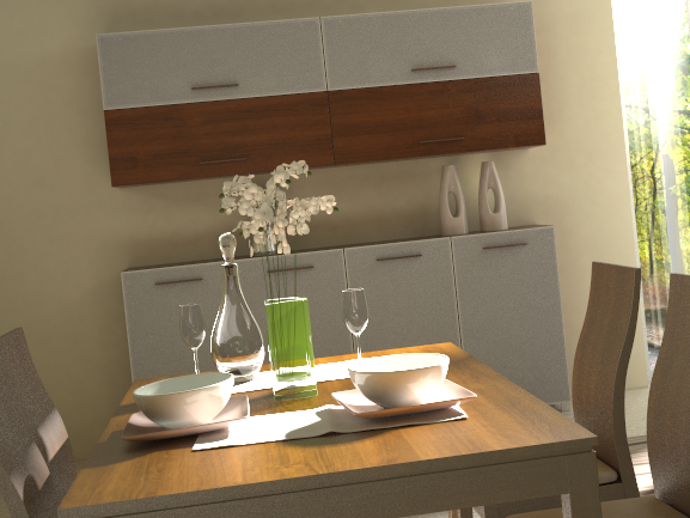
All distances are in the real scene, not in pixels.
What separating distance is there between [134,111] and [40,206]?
80 cm

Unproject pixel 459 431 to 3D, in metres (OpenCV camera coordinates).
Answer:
(0.24, 0.35, 2.18)

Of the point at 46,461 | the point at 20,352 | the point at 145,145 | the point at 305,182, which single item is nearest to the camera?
the point at 46,461

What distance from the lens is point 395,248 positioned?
5645 millimetres

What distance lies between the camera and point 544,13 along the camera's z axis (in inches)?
237

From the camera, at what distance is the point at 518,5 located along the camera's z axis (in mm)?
5648

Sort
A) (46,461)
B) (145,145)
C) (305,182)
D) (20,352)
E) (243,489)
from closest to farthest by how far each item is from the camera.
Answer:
(243,489) < (46,461) < (20,352) < (145,145) < (305,182)

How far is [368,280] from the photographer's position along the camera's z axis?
18.5 feet

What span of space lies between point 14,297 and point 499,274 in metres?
2.61

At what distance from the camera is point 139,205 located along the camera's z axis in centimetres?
584

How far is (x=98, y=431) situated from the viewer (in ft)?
19.3

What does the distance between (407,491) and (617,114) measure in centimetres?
453

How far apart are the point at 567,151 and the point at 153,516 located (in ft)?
15.0

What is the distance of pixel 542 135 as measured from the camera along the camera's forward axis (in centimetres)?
569

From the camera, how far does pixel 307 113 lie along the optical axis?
219 inches

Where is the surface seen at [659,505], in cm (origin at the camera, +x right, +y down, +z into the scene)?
(76, 59, 255)

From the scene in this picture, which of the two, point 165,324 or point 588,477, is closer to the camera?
point 588,477

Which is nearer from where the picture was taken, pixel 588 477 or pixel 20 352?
pixel 588 477

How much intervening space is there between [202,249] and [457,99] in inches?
63.7

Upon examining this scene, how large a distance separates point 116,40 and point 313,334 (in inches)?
72.2

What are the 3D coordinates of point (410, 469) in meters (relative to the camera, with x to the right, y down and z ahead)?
(0.12, 0.39, 1.98)

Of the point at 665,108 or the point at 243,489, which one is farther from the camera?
the point at 665,108

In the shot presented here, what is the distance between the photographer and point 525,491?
2.01 meters
